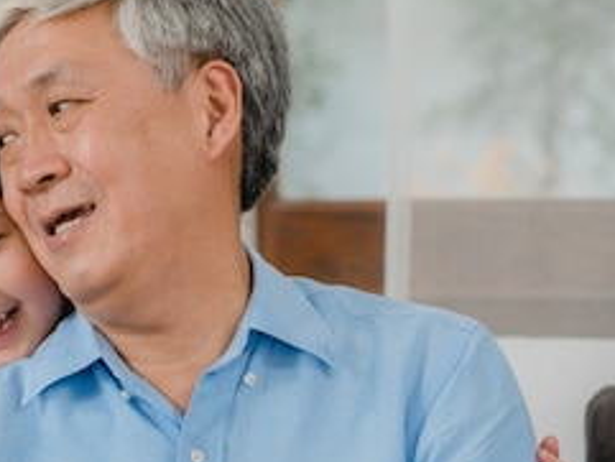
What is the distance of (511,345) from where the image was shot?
262 centimetres

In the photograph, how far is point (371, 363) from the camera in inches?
66.7

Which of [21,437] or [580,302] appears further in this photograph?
[580,302]

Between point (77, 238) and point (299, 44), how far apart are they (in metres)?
1.22

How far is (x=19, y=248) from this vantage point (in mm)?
1954

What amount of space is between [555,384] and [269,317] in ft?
3.29

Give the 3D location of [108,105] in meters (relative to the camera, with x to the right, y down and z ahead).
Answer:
(-0.17, -0.11, 1.64)

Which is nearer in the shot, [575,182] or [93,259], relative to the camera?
[93,259]

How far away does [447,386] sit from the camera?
1665 millimetres

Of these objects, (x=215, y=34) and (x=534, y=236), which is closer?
(x=215, y=34)

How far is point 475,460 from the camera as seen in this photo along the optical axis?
64.0 inches

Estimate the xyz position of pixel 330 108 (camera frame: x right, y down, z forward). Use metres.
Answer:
(0.03, -0.18, 2.79)

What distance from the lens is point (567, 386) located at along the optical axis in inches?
103

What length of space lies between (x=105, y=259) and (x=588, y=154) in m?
1.21

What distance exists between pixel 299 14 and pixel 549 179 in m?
0.44

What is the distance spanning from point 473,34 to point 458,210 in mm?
247

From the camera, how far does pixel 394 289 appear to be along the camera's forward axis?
103 inches

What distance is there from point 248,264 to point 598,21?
3.52ft

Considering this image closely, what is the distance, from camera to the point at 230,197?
68.4 inches

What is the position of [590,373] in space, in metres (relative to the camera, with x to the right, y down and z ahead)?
(0.38, 0.19, 2.62)

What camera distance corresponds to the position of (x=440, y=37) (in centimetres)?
268
